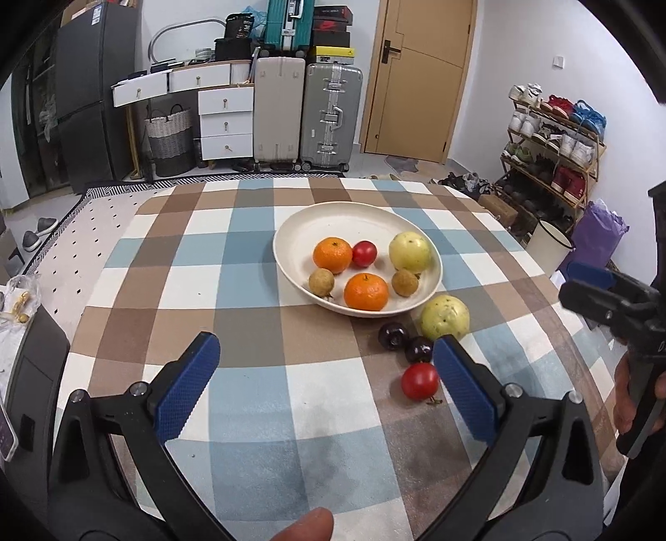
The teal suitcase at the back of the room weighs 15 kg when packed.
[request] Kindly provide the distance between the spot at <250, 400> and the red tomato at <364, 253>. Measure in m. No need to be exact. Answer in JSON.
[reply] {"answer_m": 0.19}
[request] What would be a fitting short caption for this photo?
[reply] Gripper facing fruit on a checked tablecloth
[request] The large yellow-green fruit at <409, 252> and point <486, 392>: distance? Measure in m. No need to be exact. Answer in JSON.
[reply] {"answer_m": 0.21}
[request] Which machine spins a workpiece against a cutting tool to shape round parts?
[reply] A lathe
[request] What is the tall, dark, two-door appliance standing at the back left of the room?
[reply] It is a refrigerator.
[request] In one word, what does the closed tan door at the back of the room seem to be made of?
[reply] Wood
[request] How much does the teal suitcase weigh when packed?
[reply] 15 kg
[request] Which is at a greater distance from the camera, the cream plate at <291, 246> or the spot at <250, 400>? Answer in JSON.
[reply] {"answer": "cream plate"}
